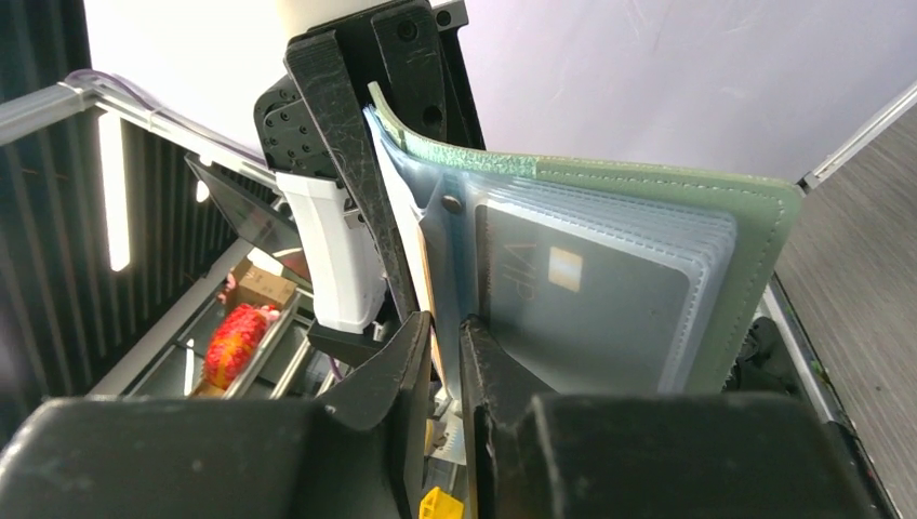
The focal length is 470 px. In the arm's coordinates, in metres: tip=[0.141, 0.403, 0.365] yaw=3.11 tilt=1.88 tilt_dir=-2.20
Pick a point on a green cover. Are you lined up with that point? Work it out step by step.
Green cover: at (759, 200)
Where the gripper would land if lowered straight down: (443, 322)
Offset right in the image ≈ 0.068 m
Offset up in the image ≈ -0.052 m (as if seen from straight overhead; perspective puts the point's pixel above the landing spot)
Image right, in the arm's axes = (cos(yaw), sin(yaw)) = (cos(3.11), sin(3.11)) = (-1.000, 0.032)
Image up, in the arm's axes = (-sin(yaw), cos(yaw)) = (-0.032, -1.000)
Move = offset right * image right + offset up * image up = 0.068 * (-1.000, 0.032) + (-0.052) * (-0.032, -1.000) = (-0.066, 0.054) m
New position = tip + move = (0.141, 0.403) + (-0.066, 0.054) = (0.075, 0.457) m
Length of the move = sqrt((-0.066)^2 + 0.054^2) = 0.085 m
Lined up (within 0.02 m)? 0.085 >= 0.02, so no
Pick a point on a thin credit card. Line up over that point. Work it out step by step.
Thin credit card: at (568, 291)
Where the gripper would land if lowered straight down: (443, 322)
Offset right in the image ≈ 0.031 m
Offset up in the image ≈ -0.026 m (as if seen from straight overhead; perspective puts the point's pixel above the landing spot)
Image right, in the arm's axes = (cos(yaw), sin(yaw)) = (cos(3.11), sin(3.11)) = (-1.000, 0.032)
Image up, in the arm's axes = (-sin(yaw), cos(yaw)) = (-0.032, -1.000)
Move = offset right * image right + offset up * image up = 0.031 * (-1.000, 0.032) + (-0.026) * (-0.032, -1.000) = (-0.030, 0.027) m
New position = tip + move = (0.141, 0.403) + (-0.030, 0.027) = (0.111, 0.430) m
Length of the move = sqrt((-0.030)^2 + 0.027^2) = 0.040 m
Lined up already (within 0.02 m)? 0.040 >= 0.02, so no
